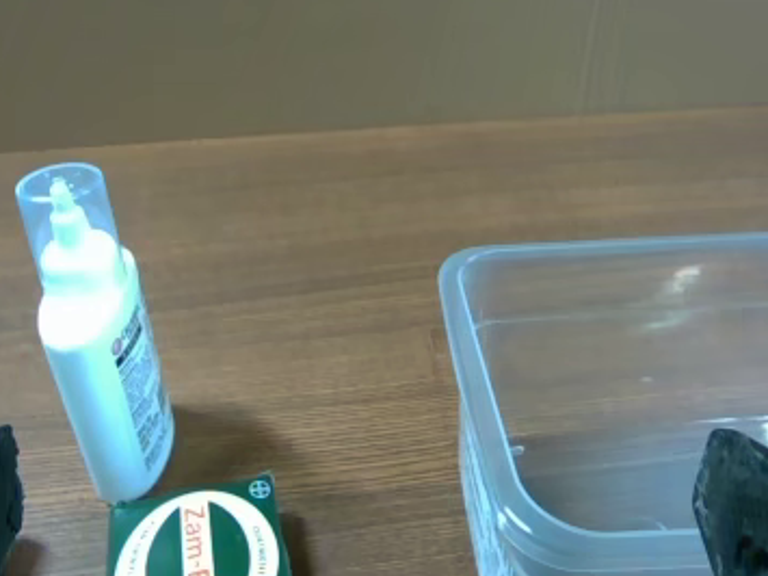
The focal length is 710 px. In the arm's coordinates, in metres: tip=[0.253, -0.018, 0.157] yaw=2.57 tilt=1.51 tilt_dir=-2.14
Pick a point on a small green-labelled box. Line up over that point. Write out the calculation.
Small green-labelled box: at (195, 542)
Where the gripper would land: below the image
Gap right in the image ≈ -0.061 m
Gap up in the image ≈ 0.089 m
Image right, in the arm's axes = (cos(yaw), sin(yaw)) = (cos(2.57), sin(2.57)) = (-0.841, 0.541)
Image up, in the arm's axes = (-sin(yaw), cos(yaw)) = (-0.541, -0.841)
Move = gap right × image right + gap up × image up = -0.061 × (-0.841, 0.541) + 0.089 × (-0.541, -0.841) = (0.003, -0.108) m
Goal = tip + move = (0.253, -0.018) + (0.003, -0.108) = (0.256, -0.126) m
Distance to move = √(0.003² + (-0.108)²) = 0.108 m
Lined up before moving (within 0.02 m)? 0.108 ≥ 0.02, so no
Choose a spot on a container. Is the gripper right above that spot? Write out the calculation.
Container: at (637, 343)
Where the gripper would land: below the image
Gap right in the image ≈ 0.112 m
Gap up in the image ≈ 0.162 m
Image right, in the arm's axes = (cos(yaw), sin(yaw)) = (cos(2.57), sin(2.57)) = (-0.841, 0.541)
Image up, in the arm's axes = (-sin(yaw), cos(yaw)) = (-0.541, -0.841)
Move = gap right × image right + gap up × image up = 0.112 × (-0.841, 0.541) + 0.162 × (-0.541, -0.841) = (-0.182, -0.076) m
Goal = tip + move = (0.253, -0.018) + (-0.182, -0.076) = (0.071, -0.094) m
Distance to move = √((-0.182)² + (-0.076)²) = 0.197 m
Lined up (within 0.02 m)? 0.197 ≥ 0.02, so no
